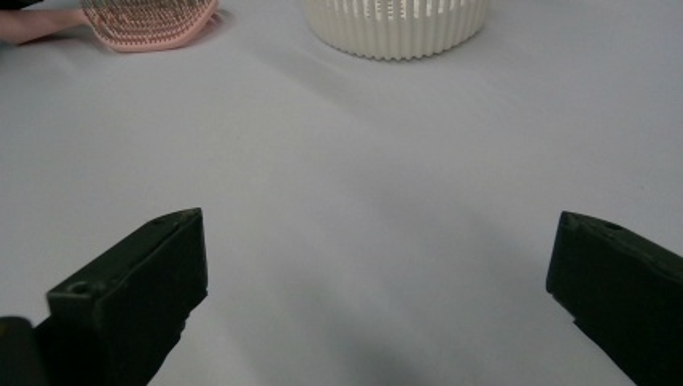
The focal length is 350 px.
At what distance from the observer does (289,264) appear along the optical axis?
0.162 meters

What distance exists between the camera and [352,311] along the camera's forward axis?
0.475 ft

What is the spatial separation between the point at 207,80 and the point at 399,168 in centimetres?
17.1

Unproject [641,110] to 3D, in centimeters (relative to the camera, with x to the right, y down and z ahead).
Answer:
(16.2, -4.4, 18.7)

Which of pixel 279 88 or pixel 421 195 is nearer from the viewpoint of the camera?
pixel 421 195

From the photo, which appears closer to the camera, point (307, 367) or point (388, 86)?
point (307, 367)

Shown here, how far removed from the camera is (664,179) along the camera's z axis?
0.160 metres

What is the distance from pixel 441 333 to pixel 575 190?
9.4cm

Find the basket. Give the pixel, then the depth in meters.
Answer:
(395, 24), 0.222 meters

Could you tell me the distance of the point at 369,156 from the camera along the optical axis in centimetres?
19.5

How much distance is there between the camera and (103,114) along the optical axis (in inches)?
10.32

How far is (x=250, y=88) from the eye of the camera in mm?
253

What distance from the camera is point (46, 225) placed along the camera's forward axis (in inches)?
7.94

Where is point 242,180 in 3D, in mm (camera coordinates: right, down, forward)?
(-56, -7, 198)

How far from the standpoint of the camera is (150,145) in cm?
23.0

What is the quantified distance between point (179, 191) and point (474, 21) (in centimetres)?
21.9

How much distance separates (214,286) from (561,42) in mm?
259

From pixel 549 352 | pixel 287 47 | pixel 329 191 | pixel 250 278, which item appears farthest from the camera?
pixel 287 47
